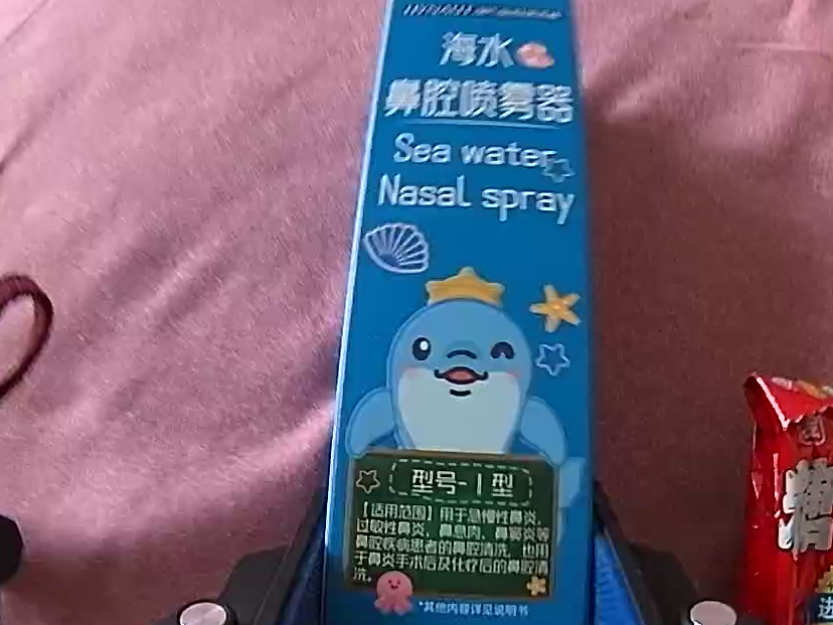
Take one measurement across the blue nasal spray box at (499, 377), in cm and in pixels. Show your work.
Actual size ≈ 4.5 cm
Opposite edges: (339, 369), (590, 382)
Size in pixels = √((590 - 339)² + (382 - 369)²) = 251 px
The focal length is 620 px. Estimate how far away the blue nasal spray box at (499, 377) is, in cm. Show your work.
Depth = focal length × actual size / size in pixels = 620 × 4.5 / 251 = 11.1 cm
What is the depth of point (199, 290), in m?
0.171
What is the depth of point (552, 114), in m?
0.126
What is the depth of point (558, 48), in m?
0.133
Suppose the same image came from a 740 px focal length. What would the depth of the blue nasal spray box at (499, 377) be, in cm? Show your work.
Depth = focal length × actual size / size in pixels = 740 × 4.5 / 251 = 13.3 cm
